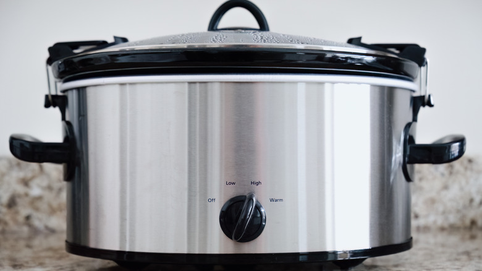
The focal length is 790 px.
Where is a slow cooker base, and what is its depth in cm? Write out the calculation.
Pixel: (236, 257)
Edge pixels: (70, 252), (411, 245)
Span in the image = √((411 - 70)² + (252 - 245)²) = 341 px
True span ≈ 30.7 cm
Distance = focal length · true span / span in the image = 790 · 30.7 / 341 = 71.1 cm
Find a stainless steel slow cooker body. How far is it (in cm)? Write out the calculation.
Pixel: (235, 156)
Edge pixels: (79, 163), (400, 161)
Span in the image = √((400 - 79)² + (163 - 161)²) = 321 px
True span ≈ 29.0 cm
Distance = focal length · true span / span in the image = 790 · 29.0 / 321 = 71.4 cm
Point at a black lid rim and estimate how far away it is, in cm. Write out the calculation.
Pixel: (232, 62)
Edge pixels: (52, 65), (418, 67)
Span in the image = √((418 - 52)² + (67 - 65)²) = 366 px
True span ≈ 32.7 cm
Distance = focal length · true span / span in the image = 790 · 32.7 / 366 = 70.6 cm
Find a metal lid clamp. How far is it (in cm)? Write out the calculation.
Pixel: (412, 56)
Edge pixels: (360, 36), (433, 105)
Span in the image = √((433 - 360)² + (105 - 36)²) = 100 px
True span ≈ 10.4 cm
Distance = focal length · true span / span in the image = 790 · 10.4 / 100 = 82.2 cm
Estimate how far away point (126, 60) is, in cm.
70.6
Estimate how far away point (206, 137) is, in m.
0.698
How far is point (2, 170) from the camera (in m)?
1.070
